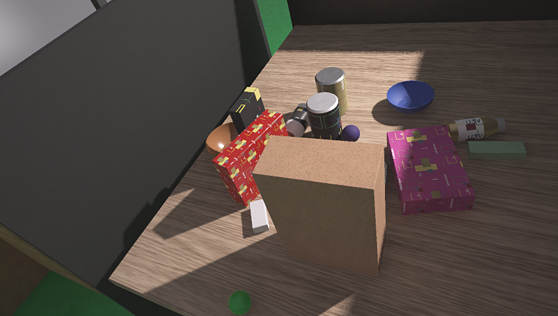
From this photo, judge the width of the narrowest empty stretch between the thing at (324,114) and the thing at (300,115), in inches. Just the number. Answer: 0.6
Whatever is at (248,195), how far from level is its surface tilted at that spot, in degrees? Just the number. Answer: 90
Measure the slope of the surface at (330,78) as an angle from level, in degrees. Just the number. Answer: 1
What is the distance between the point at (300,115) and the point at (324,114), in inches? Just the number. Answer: 4.2
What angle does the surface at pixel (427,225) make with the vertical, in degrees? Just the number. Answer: 90
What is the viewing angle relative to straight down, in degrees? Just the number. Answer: 46
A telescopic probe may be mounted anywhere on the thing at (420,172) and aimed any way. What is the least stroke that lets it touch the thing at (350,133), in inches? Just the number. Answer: 2.5
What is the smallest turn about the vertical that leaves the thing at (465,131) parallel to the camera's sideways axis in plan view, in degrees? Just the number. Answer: 2
